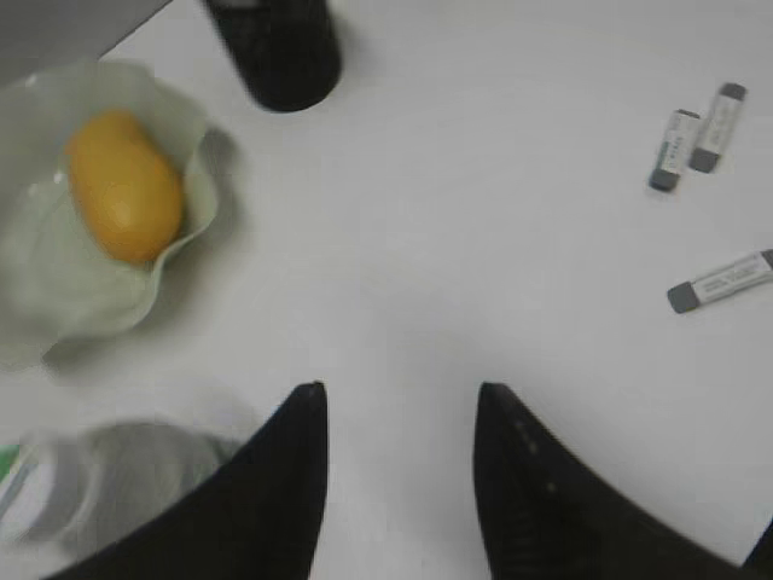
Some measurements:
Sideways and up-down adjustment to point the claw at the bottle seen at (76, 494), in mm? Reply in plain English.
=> That's 107 mm left and 68 mm down.
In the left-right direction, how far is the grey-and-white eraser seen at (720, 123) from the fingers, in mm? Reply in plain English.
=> My estimate is 209 mm right.
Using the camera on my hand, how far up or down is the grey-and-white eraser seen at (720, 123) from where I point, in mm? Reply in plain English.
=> 25 mm up relative to the gripper axis.
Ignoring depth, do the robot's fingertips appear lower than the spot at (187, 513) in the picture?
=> No.
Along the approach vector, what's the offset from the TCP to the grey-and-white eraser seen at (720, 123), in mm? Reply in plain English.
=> Roughly 294 mm.
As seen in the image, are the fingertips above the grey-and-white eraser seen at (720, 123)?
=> No.
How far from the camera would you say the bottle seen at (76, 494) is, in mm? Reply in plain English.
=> The depth is 202 mm.
